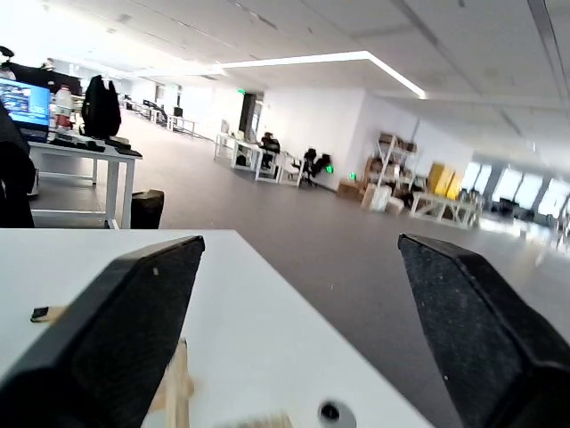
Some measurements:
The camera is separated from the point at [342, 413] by 39.3 centimeters.
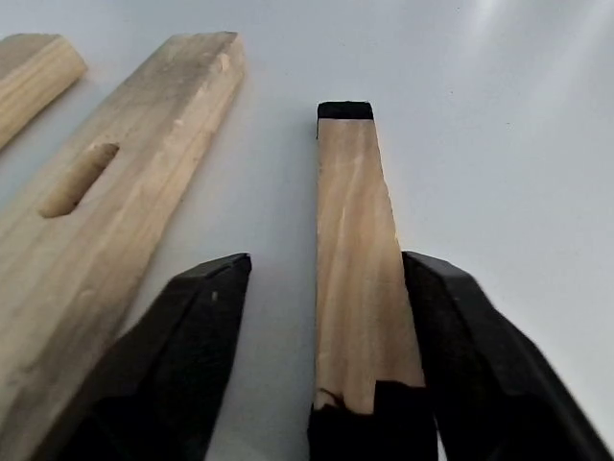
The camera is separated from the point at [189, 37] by 15.4 centimeters.
